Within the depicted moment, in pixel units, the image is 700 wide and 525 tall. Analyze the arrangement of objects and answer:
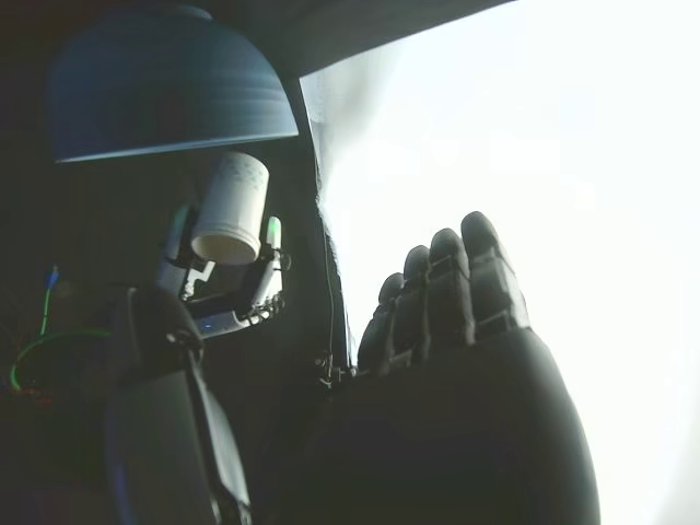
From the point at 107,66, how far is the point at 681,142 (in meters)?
0.34

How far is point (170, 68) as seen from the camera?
0.15m

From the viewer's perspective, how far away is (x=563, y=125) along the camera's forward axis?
0.880ft

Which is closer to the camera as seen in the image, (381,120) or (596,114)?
(596,114)

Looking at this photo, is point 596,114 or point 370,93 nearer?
point 596,114

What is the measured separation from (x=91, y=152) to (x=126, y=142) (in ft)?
0.06

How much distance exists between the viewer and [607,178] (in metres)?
0.26

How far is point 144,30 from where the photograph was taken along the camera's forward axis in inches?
5.84

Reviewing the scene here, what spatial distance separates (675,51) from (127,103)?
1.035 feet

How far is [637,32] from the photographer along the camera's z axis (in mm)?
215

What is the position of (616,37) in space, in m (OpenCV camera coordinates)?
(0.164, -0.155, 0.221)

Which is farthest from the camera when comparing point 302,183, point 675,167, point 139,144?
point 302,183

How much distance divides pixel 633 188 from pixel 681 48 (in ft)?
0.30

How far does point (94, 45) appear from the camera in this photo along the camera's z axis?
0.14 m

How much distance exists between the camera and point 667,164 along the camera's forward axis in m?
0.23

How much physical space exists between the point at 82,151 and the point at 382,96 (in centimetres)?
30.4

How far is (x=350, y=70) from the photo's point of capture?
1.293ft

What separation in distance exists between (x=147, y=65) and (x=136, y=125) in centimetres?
2.8

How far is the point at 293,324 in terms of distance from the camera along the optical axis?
606 millimetres

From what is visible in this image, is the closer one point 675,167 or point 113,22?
point 113,22

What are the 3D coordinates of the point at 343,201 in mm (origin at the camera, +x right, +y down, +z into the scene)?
(-42, -97, 509)

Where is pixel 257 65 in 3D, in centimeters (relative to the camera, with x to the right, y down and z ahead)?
(-6.0, -10.6, 17.7)

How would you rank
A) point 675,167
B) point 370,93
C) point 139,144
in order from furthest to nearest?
point 370,93
point 675,167
point 139,144
